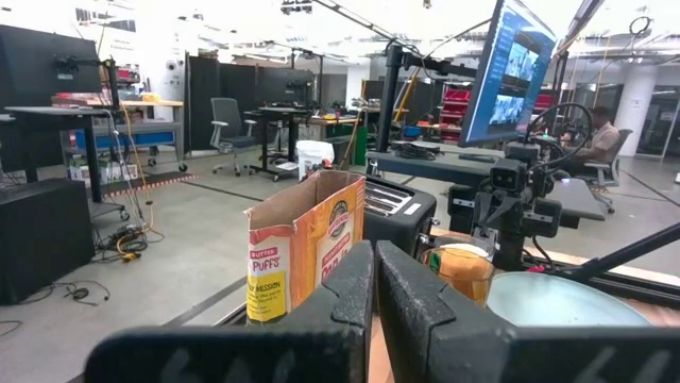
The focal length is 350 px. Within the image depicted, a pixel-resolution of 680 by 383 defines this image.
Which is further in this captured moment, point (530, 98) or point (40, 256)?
point (40, 256)

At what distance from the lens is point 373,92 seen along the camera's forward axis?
5.659 meters

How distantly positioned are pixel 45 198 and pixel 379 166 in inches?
78.61

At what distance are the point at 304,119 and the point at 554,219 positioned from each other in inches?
172.99

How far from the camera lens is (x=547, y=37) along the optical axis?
1282 millimetres

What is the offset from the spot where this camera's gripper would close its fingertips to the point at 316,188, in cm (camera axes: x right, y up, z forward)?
(-4.0, 2.6, 27.3)

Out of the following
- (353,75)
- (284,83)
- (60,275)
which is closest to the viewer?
(60,275)

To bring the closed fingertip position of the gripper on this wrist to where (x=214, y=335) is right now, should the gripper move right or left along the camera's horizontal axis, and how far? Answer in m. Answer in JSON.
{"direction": "left", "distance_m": 0.023}

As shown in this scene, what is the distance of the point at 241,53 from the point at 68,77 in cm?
358.9

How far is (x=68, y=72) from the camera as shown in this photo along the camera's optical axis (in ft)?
8.599

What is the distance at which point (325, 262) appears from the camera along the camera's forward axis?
0.973 feet

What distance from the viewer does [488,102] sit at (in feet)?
3.464

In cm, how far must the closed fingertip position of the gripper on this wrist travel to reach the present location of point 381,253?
1.6

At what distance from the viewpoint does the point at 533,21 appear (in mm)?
1120

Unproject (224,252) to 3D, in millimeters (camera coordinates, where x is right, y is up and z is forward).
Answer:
(-916, -449, 2660)

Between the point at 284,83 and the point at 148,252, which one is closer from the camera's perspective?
the point at 148,252

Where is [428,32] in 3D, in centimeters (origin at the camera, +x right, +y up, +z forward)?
(125.8, 237.8, 502.1)

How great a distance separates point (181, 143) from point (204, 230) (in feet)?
7.288

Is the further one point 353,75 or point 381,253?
point 353,75

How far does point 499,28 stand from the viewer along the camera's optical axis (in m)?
0.942

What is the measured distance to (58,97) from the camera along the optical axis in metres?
2.717

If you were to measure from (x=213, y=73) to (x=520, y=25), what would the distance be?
4.910 meters

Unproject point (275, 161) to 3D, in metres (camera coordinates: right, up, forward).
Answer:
(-0.996, 0.495, 5.101)

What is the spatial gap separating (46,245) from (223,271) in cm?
103.8

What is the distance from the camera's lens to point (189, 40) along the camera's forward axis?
17.548 feet

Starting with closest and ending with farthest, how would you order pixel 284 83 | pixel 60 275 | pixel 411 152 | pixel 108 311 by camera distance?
pixel 411 152, pixel 108 311, pixel 60 275, pixel 284 83

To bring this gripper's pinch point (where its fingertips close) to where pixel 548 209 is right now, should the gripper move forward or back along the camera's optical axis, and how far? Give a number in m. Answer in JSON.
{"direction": "forward", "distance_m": 0.474}
